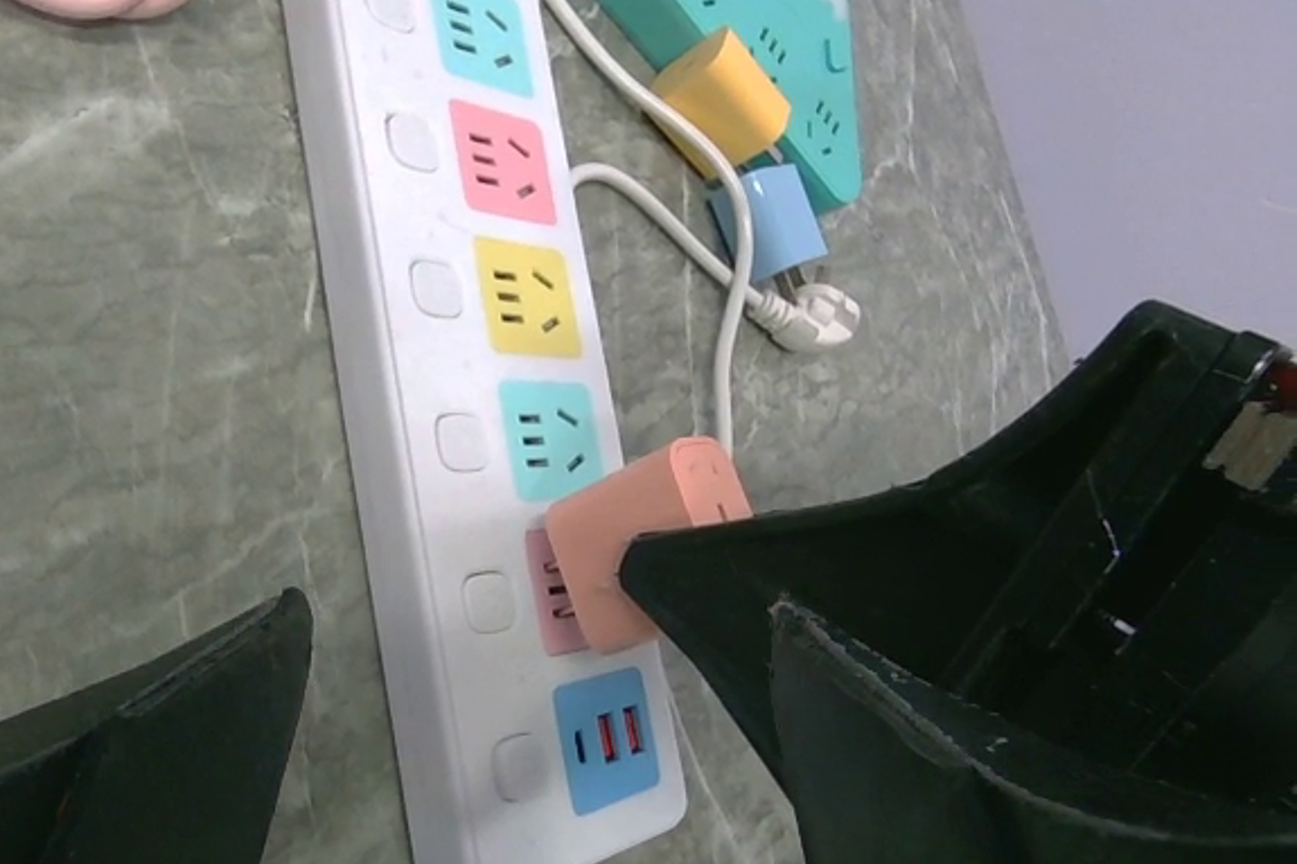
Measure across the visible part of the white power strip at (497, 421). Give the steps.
True span: about 7.8 cm
Endpoints: (351, 445), (611, 404)
Apparent span = sqrt((611 - 351)^2 + (445 - 404)^2) = 263 px
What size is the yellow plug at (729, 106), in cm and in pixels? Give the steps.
True span: about 4.8 cm
Endpoints: (686, 52), (763, 149)
Apparent span = sqrt((763 - 686)^2 + (149 - 52)^2) = 124 px
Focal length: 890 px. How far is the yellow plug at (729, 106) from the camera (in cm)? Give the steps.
Depth = focal length * true span / apparent span = 890 * 4.8 / 124 = 34.5 cm
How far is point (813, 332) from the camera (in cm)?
38.0
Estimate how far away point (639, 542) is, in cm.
19.8
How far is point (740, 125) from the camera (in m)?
0.34
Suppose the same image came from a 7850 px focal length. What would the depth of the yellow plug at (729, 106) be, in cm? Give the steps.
Depth = focal length * true span / apparent span = 7850 * 4.8 / 124 = 303.9 cm
